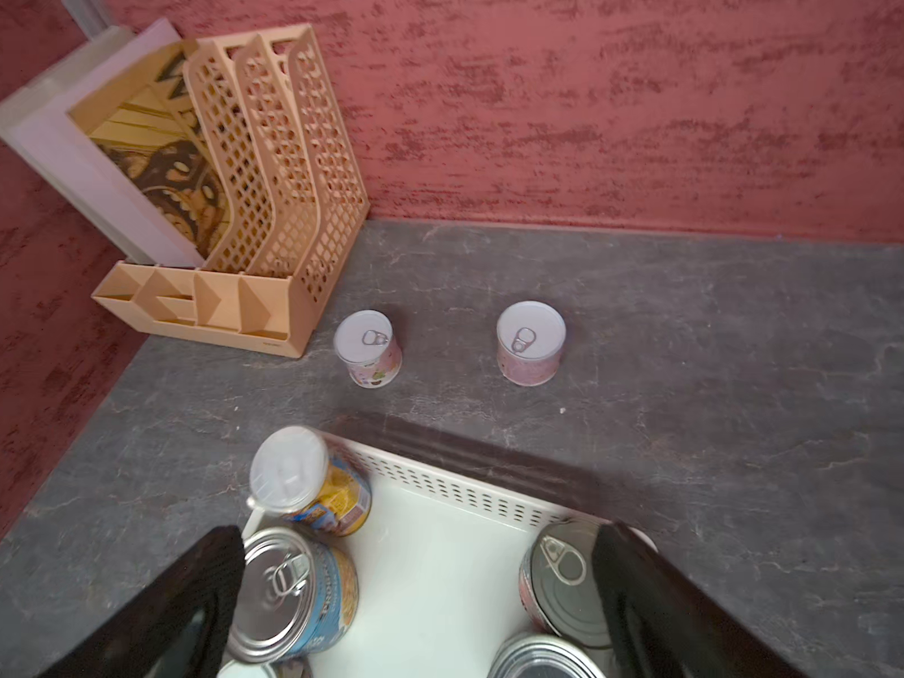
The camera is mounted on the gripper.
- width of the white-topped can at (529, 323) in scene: 2.8 inches
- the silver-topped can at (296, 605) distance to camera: 11.5 inches
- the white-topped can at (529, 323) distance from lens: 17.4 inches
